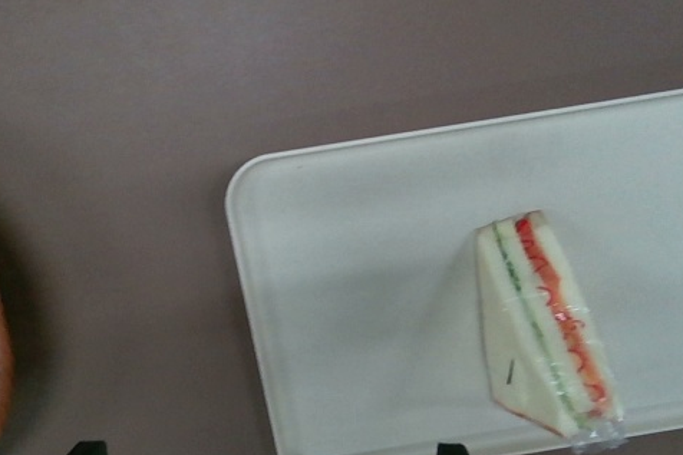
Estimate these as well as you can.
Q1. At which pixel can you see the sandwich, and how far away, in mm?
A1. (547, 326), 345 millimeters

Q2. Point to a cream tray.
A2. (343, 280)

